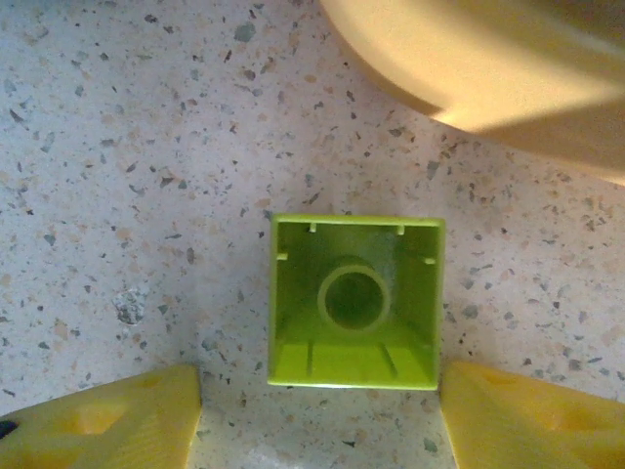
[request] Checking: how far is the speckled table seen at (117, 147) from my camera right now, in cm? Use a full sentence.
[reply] From the lens, the speckled table seen at (117, 147) is about 9.1 cm away.
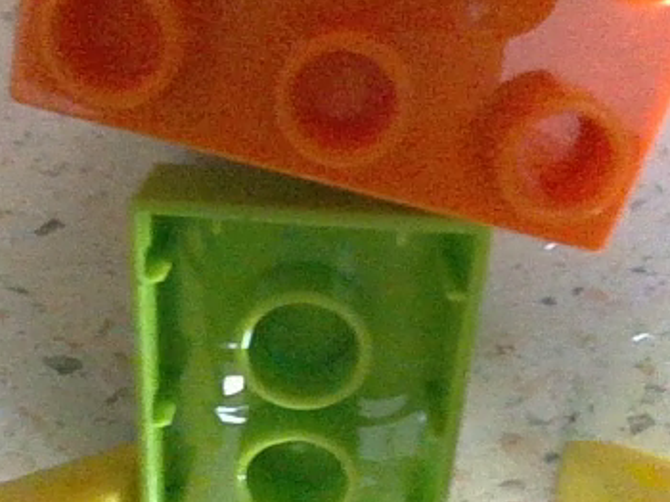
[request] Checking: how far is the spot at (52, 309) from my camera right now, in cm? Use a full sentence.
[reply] From the lens, the spot at (52, 309) is about 8.5 cm away.
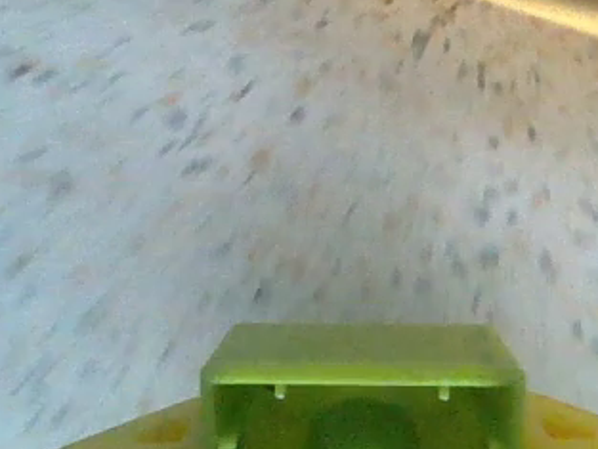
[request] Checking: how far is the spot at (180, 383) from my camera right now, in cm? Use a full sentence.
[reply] From the lens, the spot at (180, 383) is about 12.4 cm away.
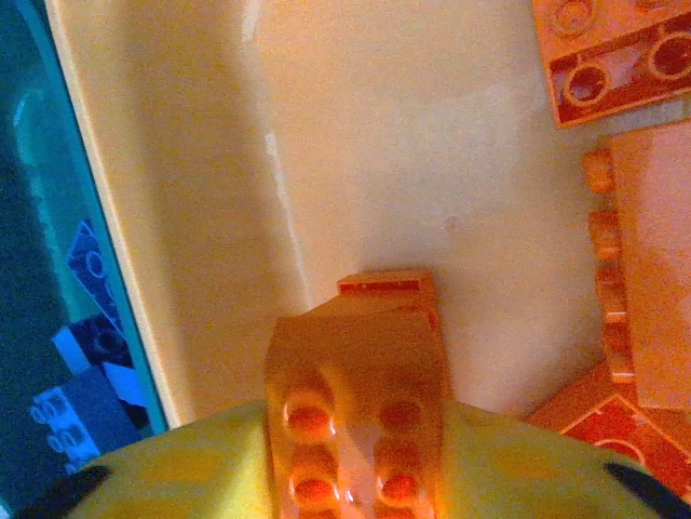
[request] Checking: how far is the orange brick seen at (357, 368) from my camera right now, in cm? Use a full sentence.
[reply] From the lens, the orange brick seen at (357, 368) is about 7.5 cm away.
